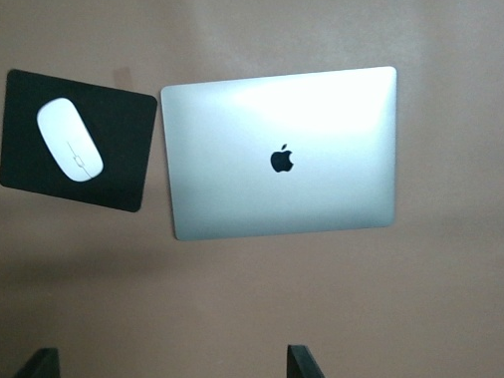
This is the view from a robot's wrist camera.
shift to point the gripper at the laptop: right by 11.0 cm, up by 10.2 cm
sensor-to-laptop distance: 51.6 cm
